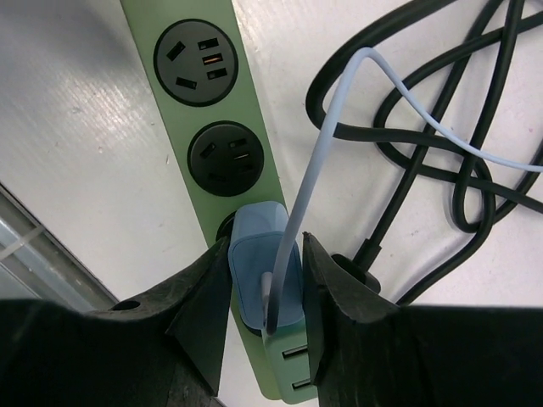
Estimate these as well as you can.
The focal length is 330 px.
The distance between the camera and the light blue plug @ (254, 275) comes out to 5.2 inches.
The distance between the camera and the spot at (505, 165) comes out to 8.1 inches.
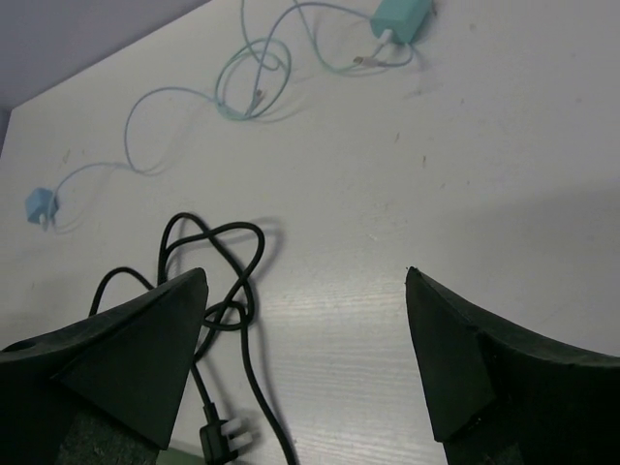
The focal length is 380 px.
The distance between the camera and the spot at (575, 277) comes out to 10.4 inches.
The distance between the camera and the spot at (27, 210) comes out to 23.6 inches.
